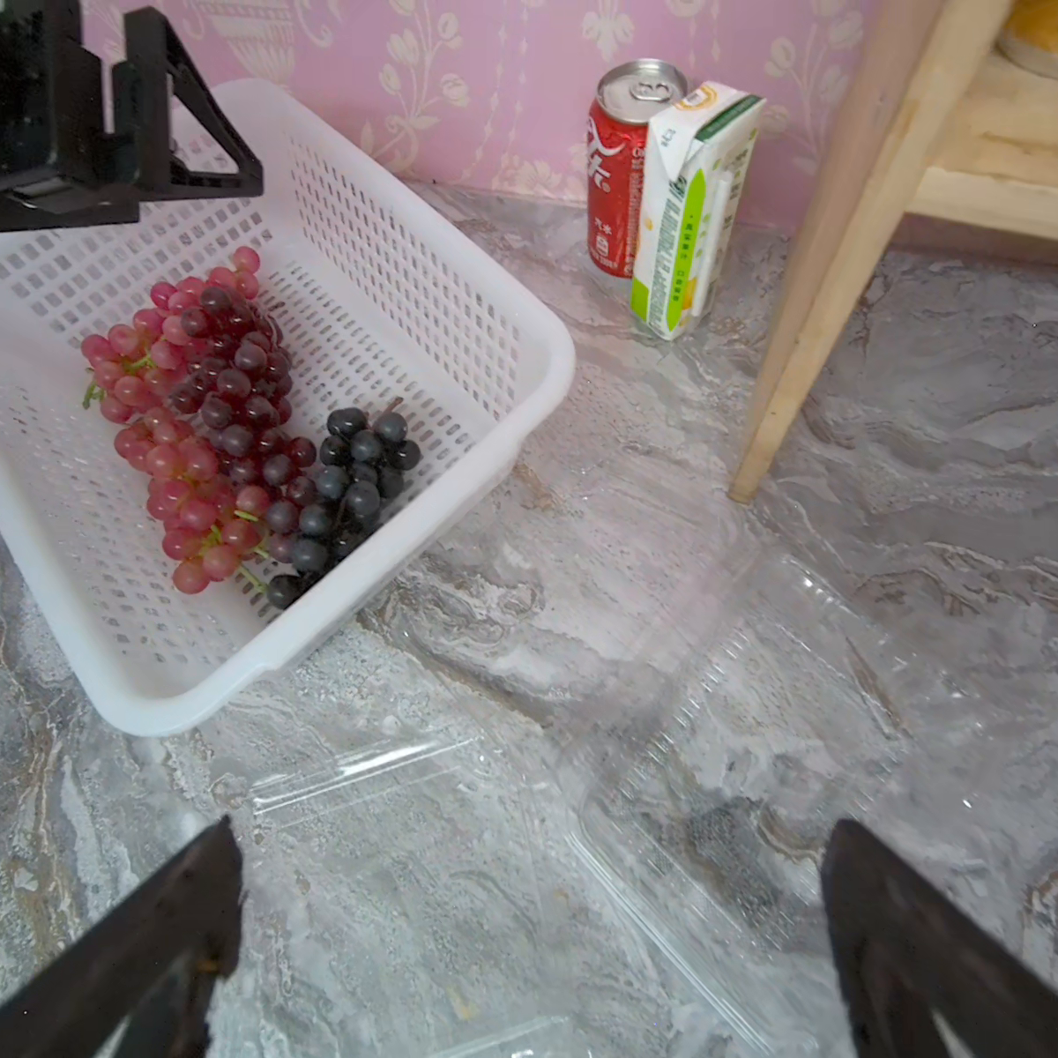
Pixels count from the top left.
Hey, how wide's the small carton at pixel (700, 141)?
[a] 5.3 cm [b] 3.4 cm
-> [a] 5.3 cm
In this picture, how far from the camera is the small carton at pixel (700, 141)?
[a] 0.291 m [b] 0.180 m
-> [a] 0.291 m
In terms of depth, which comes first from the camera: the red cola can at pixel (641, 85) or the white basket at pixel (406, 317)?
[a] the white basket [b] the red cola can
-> [b] the red cola can
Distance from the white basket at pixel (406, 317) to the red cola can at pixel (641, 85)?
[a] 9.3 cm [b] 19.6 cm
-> [b] 19.6 cm
